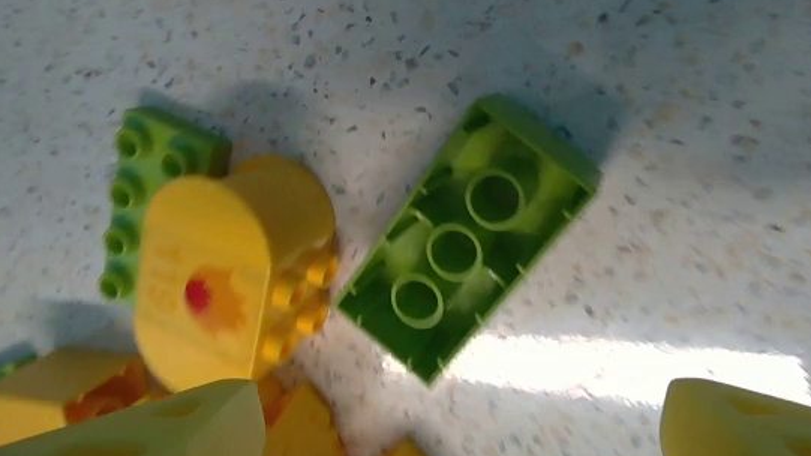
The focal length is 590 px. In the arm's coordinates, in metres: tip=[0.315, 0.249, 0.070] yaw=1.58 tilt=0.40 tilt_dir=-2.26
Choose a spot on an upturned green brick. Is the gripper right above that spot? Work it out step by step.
Upturned green brick: at (468, 237)
Spot straight below the gripper: (534, 277)
Error right in the image ≈ -0.013 m
Error up in the image ≈ 0.014 m
Image right, in the arm's axes = (cos(yaw), sin(yaw)) = (cos(1.58), sin(1.58)) = (-0.009, 1.000)
Image up, in the arm's axes = (-sin(yaw), cos(yaw)) = (-1.000, -0.009)
Move = error right · image right + error up · image up = -0.013 · (-0.009, 1.000) + 0.014 · (-1.000, -0.009) = (-0.014, -0.013) m
Goal = tip + move = (0.315, 0.249) + (-0.014, -0.013) = (0.301, 0.236) m
Length of the move = √((-0.014)² + (-0.013)²) = 0.019 m
Lined up (within 0.02 m)? 0.019 < 0.02, so yes
